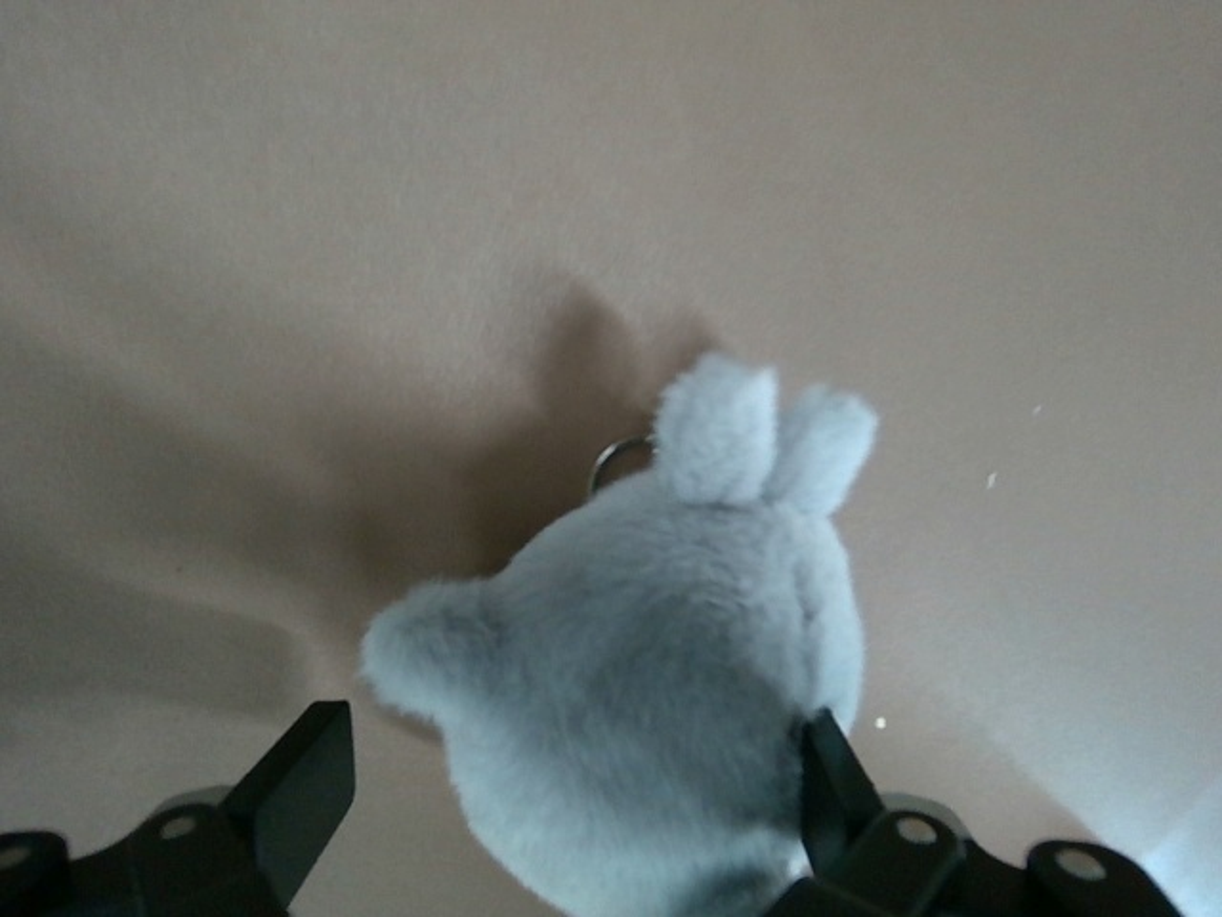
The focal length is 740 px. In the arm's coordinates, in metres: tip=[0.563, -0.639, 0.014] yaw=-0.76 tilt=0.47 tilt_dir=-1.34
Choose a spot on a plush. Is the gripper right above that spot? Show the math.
Plush: pixel (617, 688)
Going straight down, the gripper lands at: (570, 746)
Error right in the image ≈ 0.000 m
Error up in the image ≈ 0.033 m
Image right, in the arm's axes = (cos(yaw), sin(yaw)) = (cos(-0.76), sin(-0.76)) = (0.725, -0.689)
Image up, in the arm's axes = (-sin(yaw), cos(yaw)) = (0.689, 0.725)
Move = error right × image right + error up × image up = 0.000 × (0.725, -0.689) + 0.033 × (0.689, 0.725) = (0.023, 0.024) m
New position = tip + move = (0.563, -0.639) + (0.023, 0.024) = (0.586, -0.615) m
Distance to move = √(0.023² + 0.024²) = 0.033 m
Lined up (within 0.02 m)? 0.033 ≥ 0.02, so no
